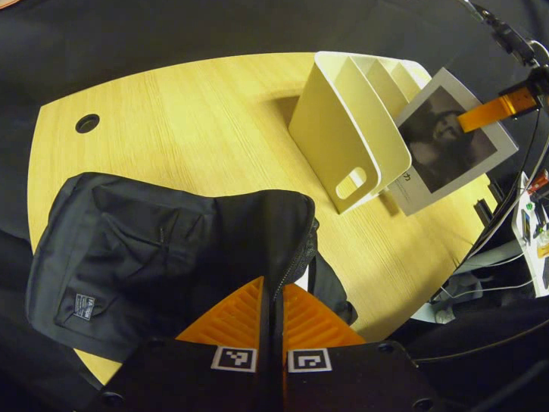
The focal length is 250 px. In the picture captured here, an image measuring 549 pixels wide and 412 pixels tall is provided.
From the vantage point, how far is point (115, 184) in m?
0.300

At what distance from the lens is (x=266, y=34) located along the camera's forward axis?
1.596ft

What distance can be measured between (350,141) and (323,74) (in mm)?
123

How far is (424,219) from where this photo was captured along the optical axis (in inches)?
18.56

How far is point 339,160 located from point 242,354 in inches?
13.71

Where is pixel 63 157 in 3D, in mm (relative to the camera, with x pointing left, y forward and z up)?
(429, 347, 101)

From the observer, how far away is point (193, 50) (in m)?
0.458

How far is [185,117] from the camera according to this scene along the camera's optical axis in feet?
1.435

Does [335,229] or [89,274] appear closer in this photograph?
[89,274]

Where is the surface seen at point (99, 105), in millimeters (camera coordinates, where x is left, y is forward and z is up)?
(405, 406, 255)

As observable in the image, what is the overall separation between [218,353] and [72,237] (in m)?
0.306

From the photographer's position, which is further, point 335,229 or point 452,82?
point 335,229

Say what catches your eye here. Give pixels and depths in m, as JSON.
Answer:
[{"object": "wooden table", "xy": [180, 117], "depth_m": 0.435}, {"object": "black schoolbag", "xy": [127, 252], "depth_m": 0.269}]

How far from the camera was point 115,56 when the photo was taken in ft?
1.175

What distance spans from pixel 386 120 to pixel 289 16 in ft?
1.375

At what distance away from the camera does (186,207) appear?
12.73 inches

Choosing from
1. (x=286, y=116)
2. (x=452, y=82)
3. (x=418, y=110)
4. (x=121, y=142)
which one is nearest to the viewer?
(x=452, y=82)

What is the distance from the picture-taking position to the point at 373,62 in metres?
0.376
